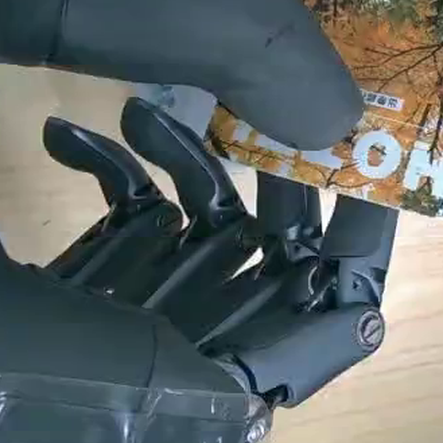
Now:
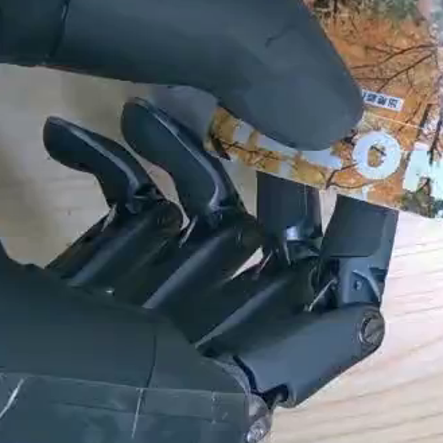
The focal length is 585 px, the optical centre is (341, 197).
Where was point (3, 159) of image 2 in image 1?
out of view
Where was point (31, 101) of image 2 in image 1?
[12, 111]
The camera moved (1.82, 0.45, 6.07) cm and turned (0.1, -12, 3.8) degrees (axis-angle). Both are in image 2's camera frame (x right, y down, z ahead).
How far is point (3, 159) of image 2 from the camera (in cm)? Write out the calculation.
In image 1: out of view, so can't triangulate
Depth ~ 18.5 cm
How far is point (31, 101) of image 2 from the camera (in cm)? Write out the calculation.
In image 1: (12, 111)
Lens distortion: small
Corrected for the turn = (12, 111) rotated by (-0.1, 12, -3.8) degrees = (154, 136)
Shift in x = 154 - 31 = 123 px
Pixels from centre = 154 - 341 = -187 px
Depth = (focal length * move right - pixels from centre * move ahead) / shift = (585 * 1.82 - (-187) * 6.07) / 123 = (1064.7 - (-1135.09)) / 123 = 2199.79 / 123 = 17.9 cm
